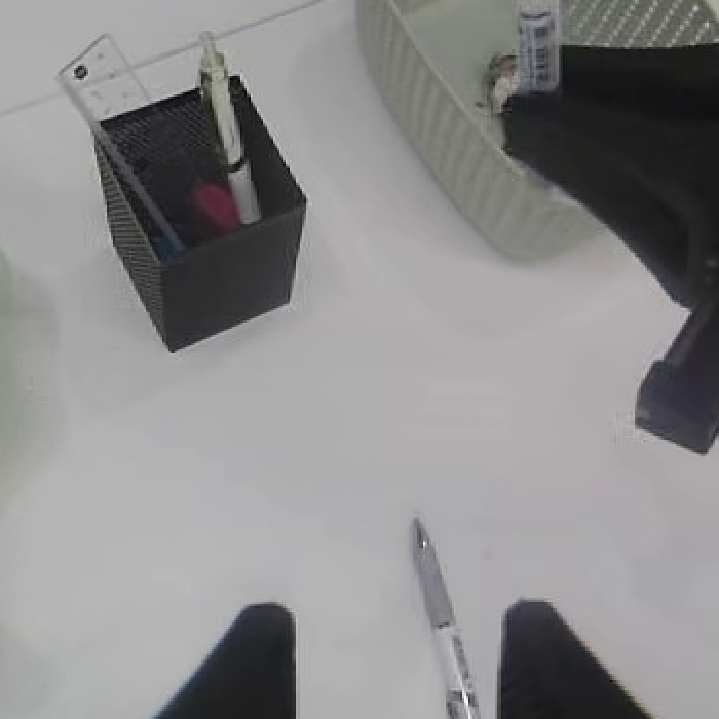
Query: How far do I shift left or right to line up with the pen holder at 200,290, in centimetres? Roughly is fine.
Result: left 9
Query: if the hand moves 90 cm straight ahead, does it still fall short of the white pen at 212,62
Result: no
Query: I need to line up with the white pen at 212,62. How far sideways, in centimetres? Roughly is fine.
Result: left 8
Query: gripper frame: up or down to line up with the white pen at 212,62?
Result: up
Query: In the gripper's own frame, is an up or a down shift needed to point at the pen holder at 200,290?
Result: down
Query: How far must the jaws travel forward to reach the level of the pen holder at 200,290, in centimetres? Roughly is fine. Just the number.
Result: 36
